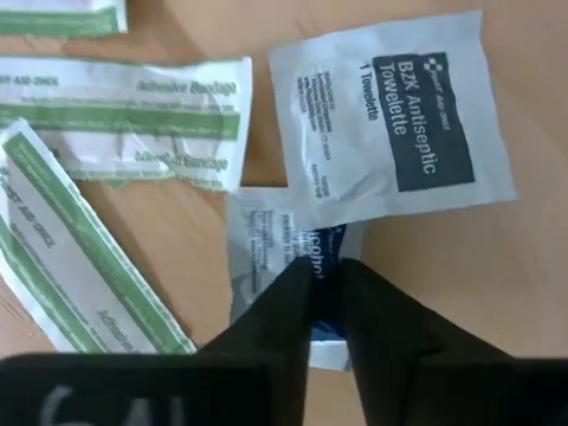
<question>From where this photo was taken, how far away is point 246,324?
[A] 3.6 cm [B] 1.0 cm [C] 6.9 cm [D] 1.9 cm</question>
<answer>C</answer>
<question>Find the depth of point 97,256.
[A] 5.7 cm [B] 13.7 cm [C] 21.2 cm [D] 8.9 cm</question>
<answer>D</answer>
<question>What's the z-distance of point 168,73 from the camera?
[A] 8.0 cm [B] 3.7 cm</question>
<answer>A</answer>
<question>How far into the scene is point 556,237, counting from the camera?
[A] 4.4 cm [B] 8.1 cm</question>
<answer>B</answer>
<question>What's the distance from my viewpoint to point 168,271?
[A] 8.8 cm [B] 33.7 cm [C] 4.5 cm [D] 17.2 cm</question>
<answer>A</answer>
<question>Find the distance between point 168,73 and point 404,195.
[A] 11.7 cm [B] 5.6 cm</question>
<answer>B</answer>
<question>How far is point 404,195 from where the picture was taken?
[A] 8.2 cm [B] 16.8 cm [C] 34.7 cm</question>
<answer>A</answer>
